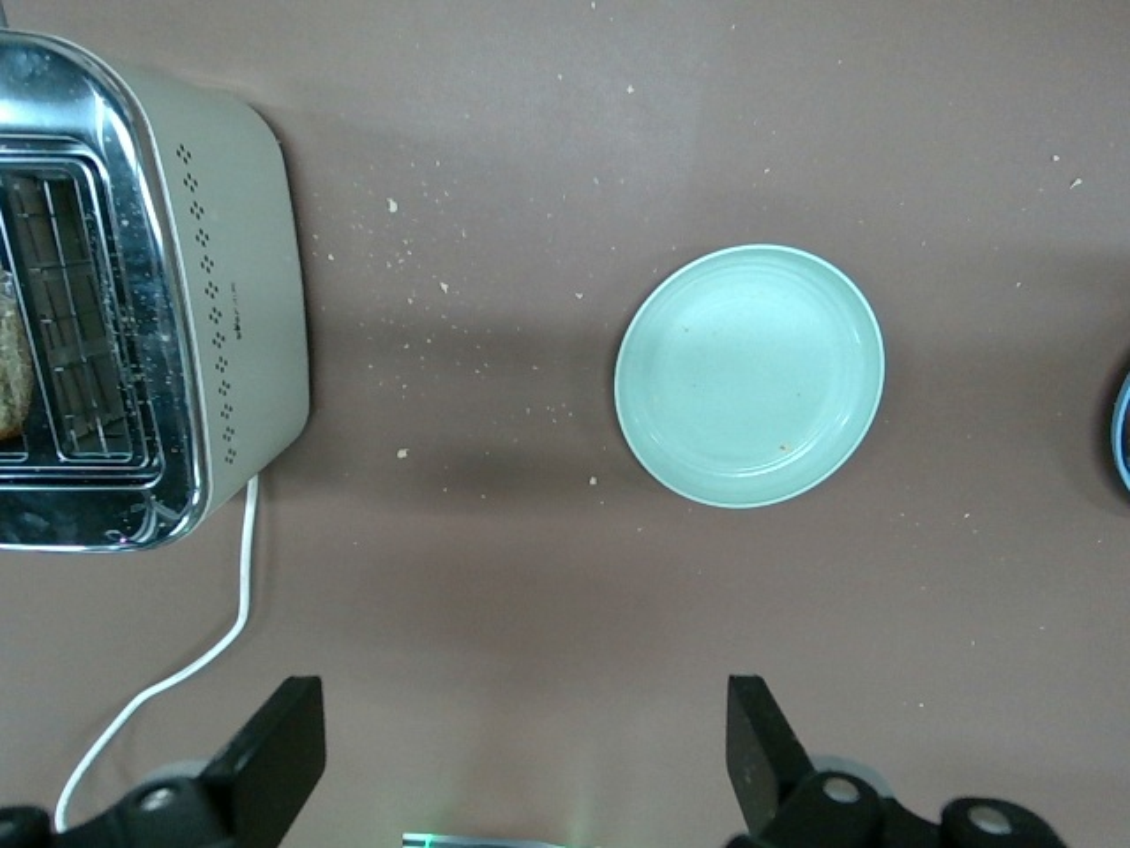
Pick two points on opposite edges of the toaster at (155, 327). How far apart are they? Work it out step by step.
True size ≈ 23.7 cm
Opposite edges: (155, 75), (155, 546)
Apparent size = 546 - 75 = 471 px
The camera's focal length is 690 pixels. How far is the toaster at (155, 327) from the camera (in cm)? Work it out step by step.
Distance from the camera = focal length * true size / apparent size = 690 * 23.7 / 471 = 34.7 cm
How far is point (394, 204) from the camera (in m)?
0.479
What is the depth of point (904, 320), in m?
0.512
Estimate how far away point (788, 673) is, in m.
0.613
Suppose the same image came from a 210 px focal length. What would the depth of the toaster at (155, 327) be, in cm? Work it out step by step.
Distance from the camera = focal length * true size / apparent size = 210 * 23.7 / 471 = 10.6 cm
